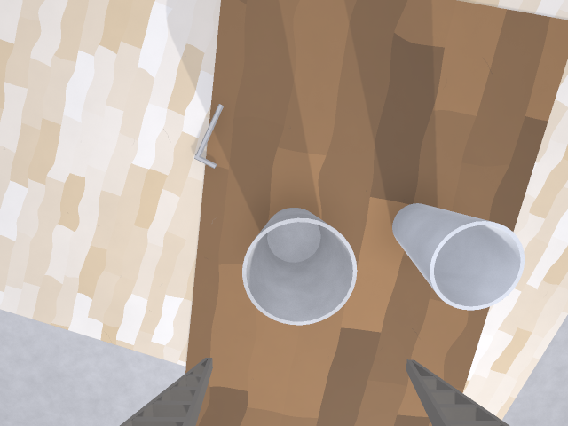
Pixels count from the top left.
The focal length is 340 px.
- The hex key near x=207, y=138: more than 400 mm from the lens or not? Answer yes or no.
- No.
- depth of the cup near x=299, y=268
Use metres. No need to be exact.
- Approximately 0.34 m.
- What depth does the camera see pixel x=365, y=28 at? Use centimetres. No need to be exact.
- Approximately 30 cm.
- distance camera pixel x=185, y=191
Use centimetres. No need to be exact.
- Approximately 34 cm.
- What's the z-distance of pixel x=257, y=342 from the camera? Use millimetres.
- Approximately 375 mm.
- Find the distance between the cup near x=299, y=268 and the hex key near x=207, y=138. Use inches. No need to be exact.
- Approximately 6 in.
